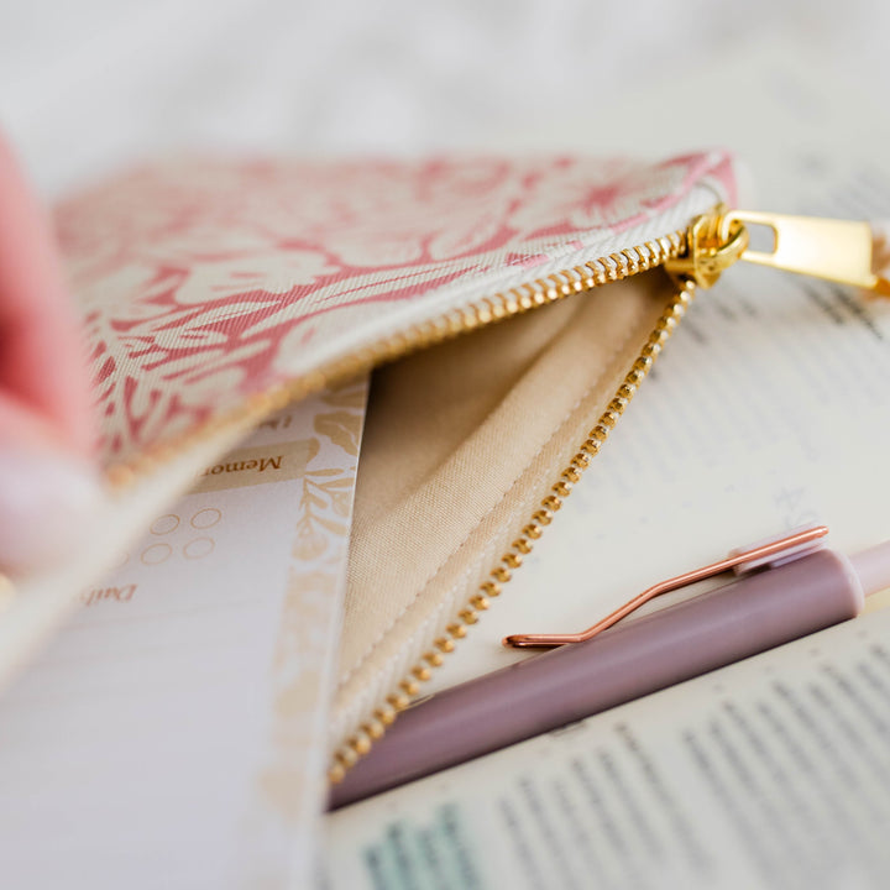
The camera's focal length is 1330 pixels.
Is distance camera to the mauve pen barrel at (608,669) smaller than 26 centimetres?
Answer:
Yes
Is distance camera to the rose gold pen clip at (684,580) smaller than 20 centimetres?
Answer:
Yes
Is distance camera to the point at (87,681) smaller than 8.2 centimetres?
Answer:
No
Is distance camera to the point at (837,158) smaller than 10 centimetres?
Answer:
No
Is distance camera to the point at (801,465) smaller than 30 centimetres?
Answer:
Yes
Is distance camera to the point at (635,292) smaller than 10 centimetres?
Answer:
No
